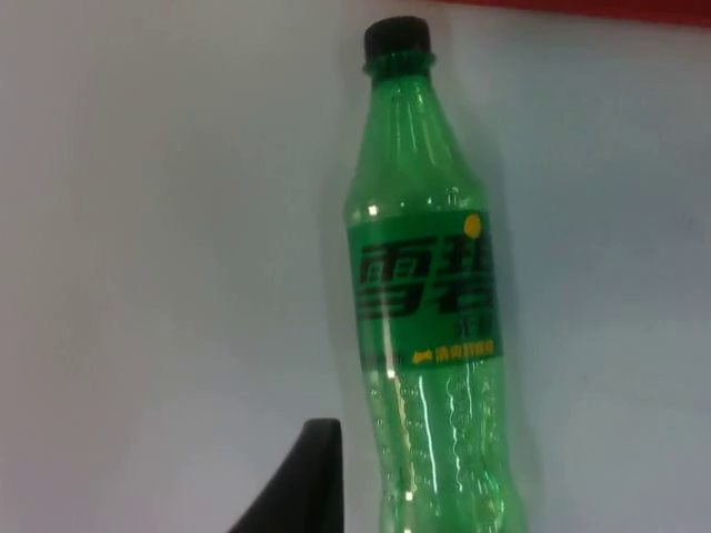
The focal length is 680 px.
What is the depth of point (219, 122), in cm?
33.1
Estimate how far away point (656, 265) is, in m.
0.316
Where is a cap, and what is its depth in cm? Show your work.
Position in the image: (398, 33)
Endpoints: (364, 41), (428, 32)
Size in the image = sqrt((428 - 364)^2 + (41 - 32)^2) = 65 px
Real size: about 2.8 cm
Depth = focal length * real size / size in the image = 680 * 2.8 / 65 = 29.3 cm
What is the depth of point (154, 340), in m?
0.327
